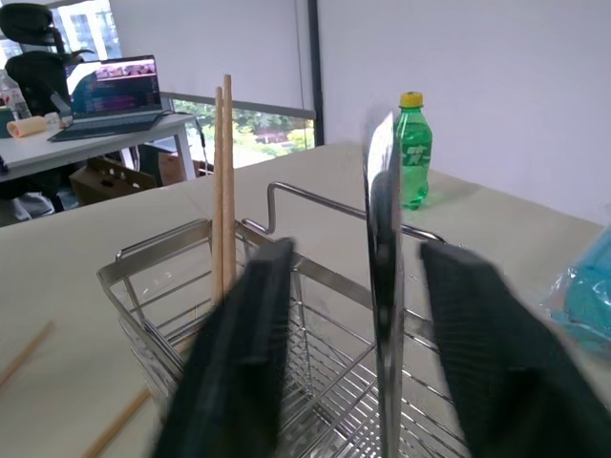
quick q: the surface at (277, 264) farther from cam than the surface at (118, 84)?
A: No
B: Yes
A
Estimate the distance from the camera to the metal spoon at (384, 286).
A: 239mm
B: 411mm
C: 81mm
D: 139mm
C
Would you say the surface at (425, 169) lies more than 310mm from where the camera is?
A: Yes
B: No
A
How far off is the surface at (132, 440) from whoever took this picture?
A: 465mm
B: 263mm
B
